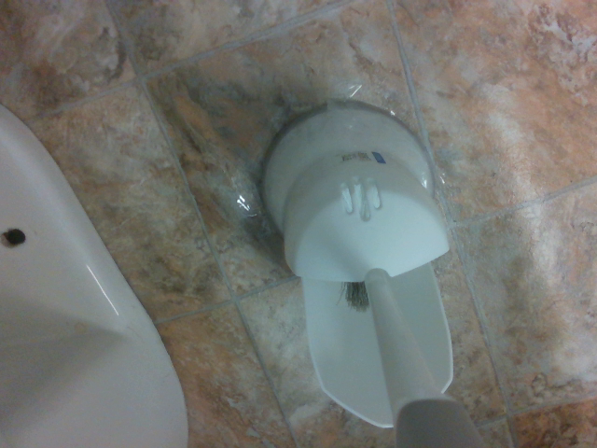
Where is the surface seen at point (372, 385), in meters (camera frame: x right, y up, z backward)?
(0.044, -0.103, -0.349)

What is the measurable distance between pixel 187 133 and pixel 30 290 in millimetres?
183

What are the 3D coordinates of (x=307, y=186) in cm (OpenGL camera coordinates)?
(0.4, 1.9, -33.8)

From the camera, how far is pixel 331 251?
29.6 centimetres

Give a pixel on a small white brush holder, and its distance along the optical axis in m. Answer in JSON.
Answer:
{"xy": [359, 201], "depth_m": 0.299}

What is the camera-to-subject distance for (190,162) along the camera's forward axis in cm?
45.1

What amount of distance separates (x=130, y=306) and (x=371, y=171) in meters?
0.263

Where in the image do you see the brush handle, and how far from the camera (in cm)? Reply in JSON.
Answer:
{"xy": [401, 356], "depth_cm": 19.9}

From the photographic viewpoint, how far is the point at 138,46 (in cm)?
42.3

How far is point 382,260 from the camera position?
286mm

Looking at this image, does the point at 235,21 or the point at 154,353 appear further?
the point at 154,353

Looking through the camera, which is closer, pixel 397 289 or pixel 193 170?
pixel 397 289

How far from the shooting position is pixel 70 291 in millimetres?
463

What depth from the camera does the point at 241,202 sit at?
1.510ft

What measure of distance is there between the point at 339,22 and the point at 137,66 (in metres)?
0.154

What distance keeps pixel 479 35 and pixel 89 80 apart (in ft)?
0.956

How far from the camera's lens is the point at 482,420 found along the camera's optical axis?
0.522 meters

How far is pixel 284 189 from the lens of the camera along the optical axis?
394 millimetres
